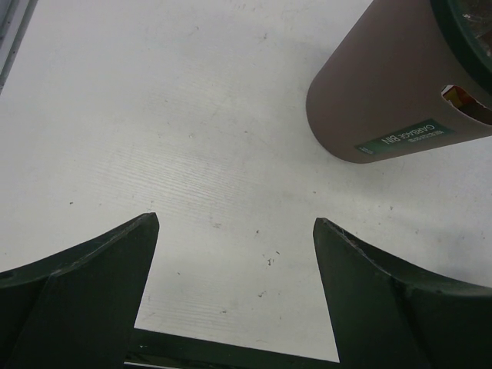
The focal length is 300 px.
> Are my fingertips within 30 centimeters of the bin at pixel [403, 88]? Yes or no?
Yes
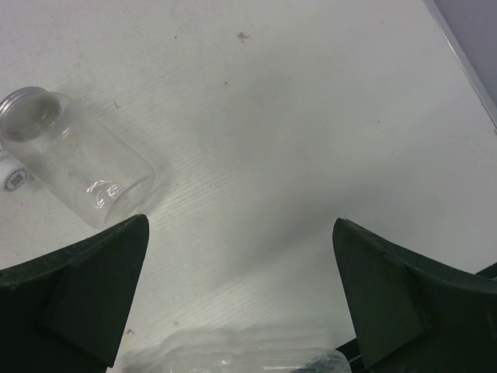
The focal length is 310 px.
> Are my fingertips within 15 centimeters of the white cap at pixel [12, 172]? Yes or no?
No
